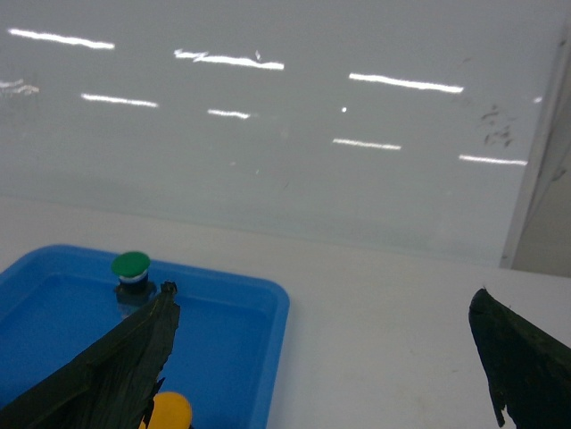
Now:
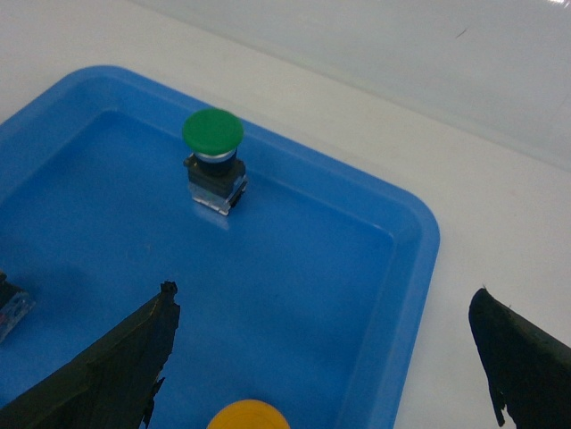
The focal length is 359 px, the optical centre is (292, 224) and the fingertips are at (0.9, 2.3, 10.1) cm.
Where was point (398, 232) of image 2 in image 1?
[265, 307]
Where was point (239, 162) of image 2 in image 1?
[151, 282]
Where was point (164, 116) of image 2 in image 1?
[96, 269]
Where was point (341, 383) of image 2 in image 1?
[235, 411]
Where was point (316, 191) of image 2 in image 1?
[210, 295]
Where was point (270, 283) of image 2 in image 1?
[182, 358]
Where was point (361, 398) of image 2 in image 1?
[246, 410]
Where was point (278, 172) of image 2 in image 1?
[187, 289]
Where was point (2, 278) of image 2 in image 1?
out of view
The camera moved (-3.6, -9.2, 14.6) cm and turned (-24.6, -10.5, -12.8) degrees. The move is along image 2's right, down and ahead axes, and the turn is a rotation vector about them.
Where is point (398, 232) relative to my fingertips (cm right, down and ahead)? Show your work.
In image 1: (265, 307)
Lens distortion: small
With the camera's turn undone = (265, 307) rotated by (24.6, 10.5, 12.8) degrees = (331, 151)
Shift in y = 151 − 232 = -81 px
Pixels from centre = 151 − 224 = -73 px
Depth = (focal length × move down − pixels from centre × move ahead) / shift = (359 × (-9.2) − (-73) × 14.6) / (-81) = (-3302.8 − (-1065.8)) / (-81) = -2237 / (-81) = 27.6 cm
Right of the camera = (x − centre x) × depth / focal length = (398 − 292) × 27.6 / 359 = 8.1 cm
Down from the camera = (y − centre y) × depth / focal length = (232 − 224) × 27.6 / 359 = 0.6 cm
From the fingertips = (right, down, depth) − fingertips = (8.1, 0.6, 27.6) − (0.9, 2.3, 10.1) = (7.2, -1.7, 17.5) cm
Is that point where the fingertips would close? no
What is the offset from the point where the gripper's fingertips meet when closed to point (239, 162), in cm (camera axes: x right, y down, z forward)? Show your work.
In image 1: (151, 282)
Lens distortion: small
With the camera's turn undone = (151, 282) rotated by (24.6, 10.5, 12.8) degrees = (227, 101)
Shift in y = 101 − 162 = -61 px
Pixels from centre = 101 − 224 = -123 px
Depth = (focal length × move down − pixels from centre × move ahead) / shift = (359 × (-9.2) − (-123) × 14.6) / (-61) = (-3302.8 − (-1795.8)) / (-61) = -1507 / (-61) = 24.7 cm
Right of the camera = (x − centre x) × depth / focal length = (239 − 292) × 24.7 / 359 = -3.6 cm
Down from the camera = (y − centre y) × depth / focal length = (162 − 224) × 24.7 / 359 = -4.3 cm
From the fingertips = (right, down, depth) − fingertips = (-3.6, -4.3, 24.7) − (0.9, 2.3, 10.1) = (-4.5, -6.6, 14.6) cm
Is that point where the fingertips would close? no
